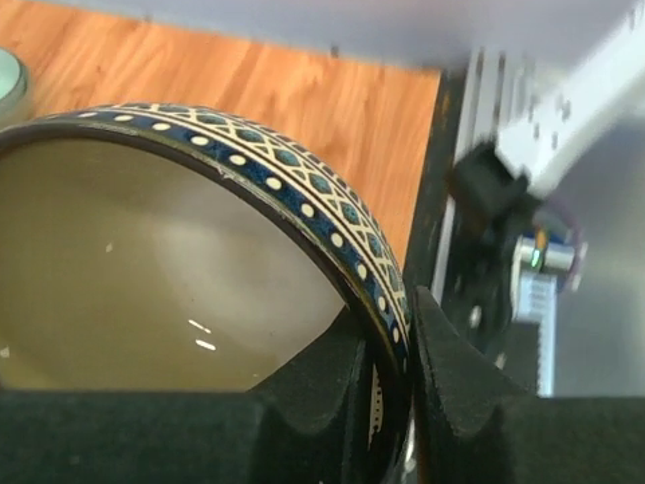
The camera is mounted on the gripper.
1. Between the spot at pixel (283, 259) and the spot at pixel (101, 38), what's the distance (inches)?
29.5
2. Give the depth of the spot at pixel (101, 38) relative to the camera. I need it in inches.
31.6
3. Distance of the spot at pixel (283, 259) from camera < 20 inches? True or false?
true
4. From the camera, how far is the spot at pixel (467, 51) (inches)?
31.3
